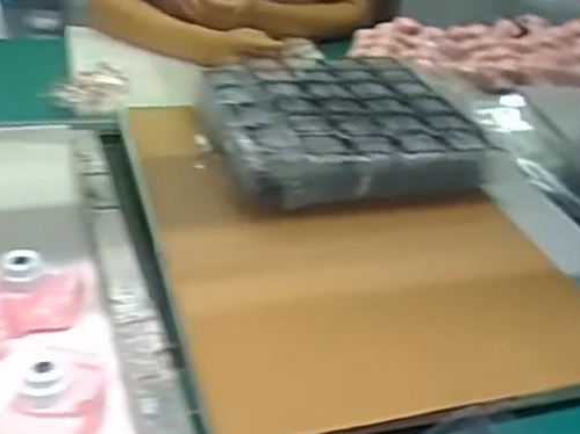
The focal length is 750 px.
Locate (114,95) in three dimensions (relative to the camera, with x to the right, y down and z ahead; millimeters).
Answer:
(-221, -153, 946)

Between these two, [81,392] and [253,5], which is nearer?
[81,392]

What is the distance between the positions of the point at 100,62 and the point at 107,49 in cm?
4.0

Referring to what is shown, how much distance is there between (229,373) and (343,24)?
857mm

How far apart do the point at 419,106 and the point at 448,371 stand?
0.35 meters

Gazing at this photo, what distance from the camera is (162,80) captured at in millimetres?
986

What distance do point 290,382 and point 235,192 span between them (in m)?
0.23

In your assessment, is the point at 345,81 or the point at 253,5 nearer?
the point at 345,81

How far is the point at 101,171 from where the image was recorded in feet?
2.56

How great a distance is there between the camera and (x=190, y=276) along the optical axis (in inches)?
23.65

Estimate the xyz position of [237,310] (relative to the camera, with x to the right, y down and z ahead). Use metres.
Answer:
(-0.040, 0.071, 0.573)

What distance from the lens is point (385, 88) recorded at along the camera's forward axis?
2.796 feet

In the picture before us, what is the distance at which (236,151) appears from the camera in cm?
71.3

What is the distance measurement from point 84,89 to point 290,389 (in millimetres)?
558

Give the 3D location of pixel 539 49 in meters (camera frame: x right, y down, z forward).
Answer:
(0.398, -0.268, 1.211)

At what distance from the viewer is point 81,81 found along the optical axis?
0.97m

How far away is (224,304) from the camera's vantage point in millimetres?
577

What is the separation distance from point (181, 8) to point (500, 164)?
1.926 feet

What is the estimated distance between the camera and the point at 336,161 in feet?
2.29

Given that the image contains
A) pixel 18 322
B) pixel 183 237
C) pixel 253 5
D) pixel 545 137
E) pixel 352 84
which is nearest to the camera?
pixel 18 322

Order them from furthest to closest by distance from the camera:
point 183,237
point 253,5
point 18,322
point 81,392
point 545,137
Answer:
point 253,5 > point 545,137 > point 183,237 > point 18,322 > point 81,392

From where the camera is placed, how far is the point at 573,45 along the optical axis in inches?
49.17

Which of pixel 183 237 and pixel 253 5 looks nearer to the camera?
pixel 183 237
